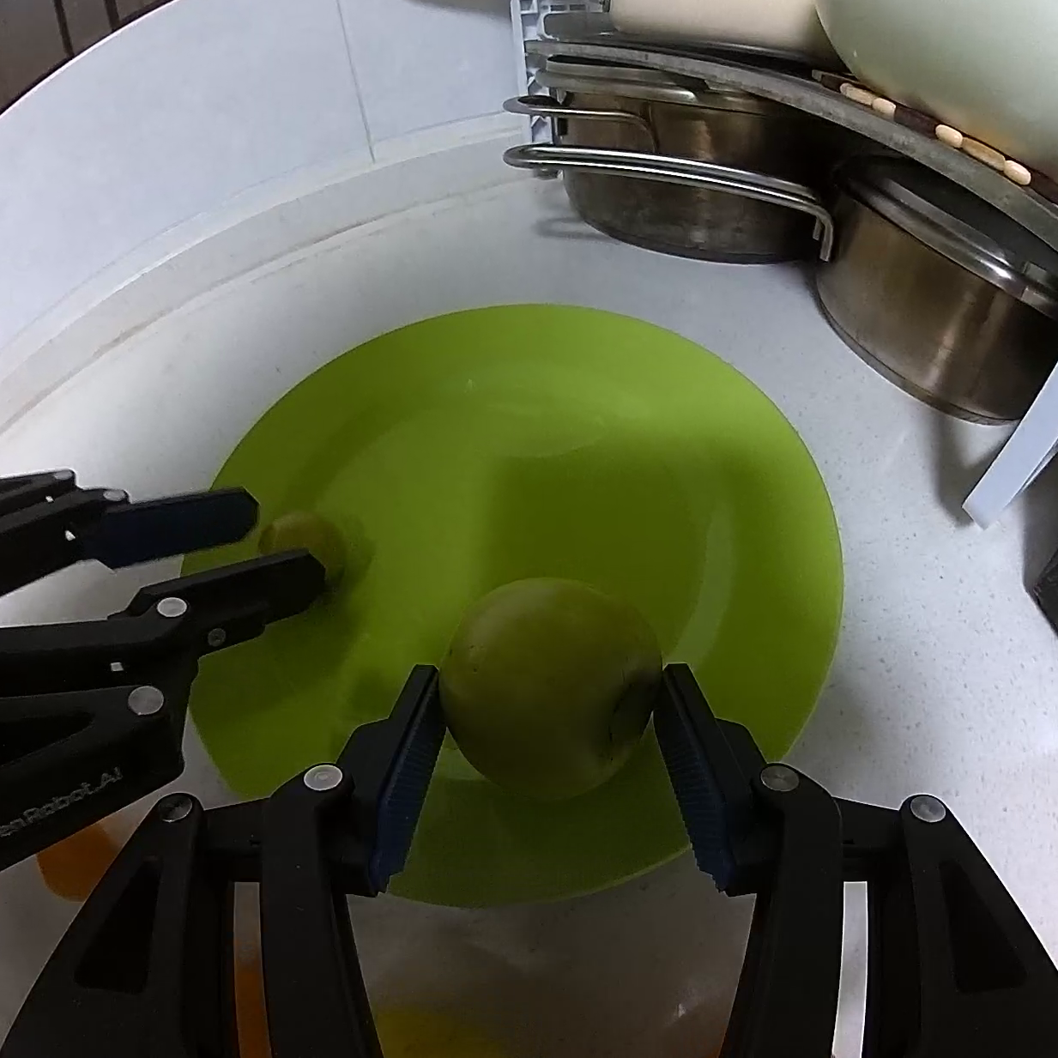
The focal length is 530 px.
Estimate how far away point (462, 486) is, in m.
0.183
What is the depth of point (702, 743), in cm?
8.3
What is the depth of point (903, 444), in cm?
18.9
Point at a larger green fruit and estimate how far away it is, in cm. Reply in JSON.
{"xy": [556, 686], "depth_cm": 9.0}
